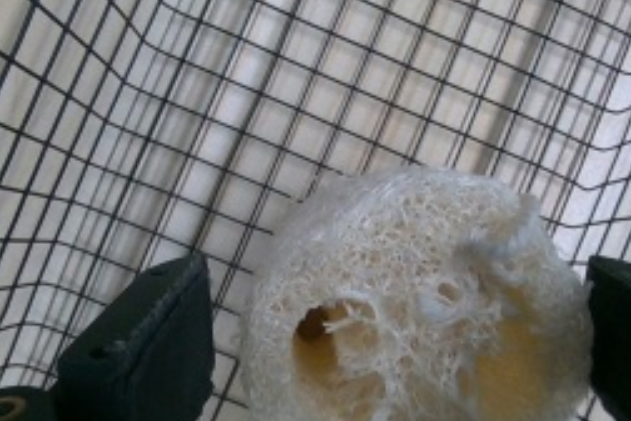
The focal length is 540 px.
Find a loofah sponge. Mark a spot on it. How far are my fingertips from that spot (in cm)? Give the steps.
Where the fingertips would meet: pixel (397, 287), depth ≈ 11.2 cm
Loofah sponge: pixel (416, 339), depth ≈ 9.1 cm
Ahead = object depth − fingertip depth = 9.1 − 11.2 = -2.1 cm
Right of the fingertips ≈ 0.1 cm
Down from the fingertips ≈ 0.8 cm
Straight-line distance = √(ahead² + right² + down²) = √((-2.1)² + 0.1² + 0.8²) = 2.2 cm
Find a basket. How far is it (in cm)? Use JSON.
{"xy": [153, 88], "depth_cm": 16.8}
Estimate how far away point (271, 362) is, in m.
0.091
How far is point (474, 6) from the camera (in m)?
0.174
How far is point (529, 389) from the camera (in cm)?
9.4
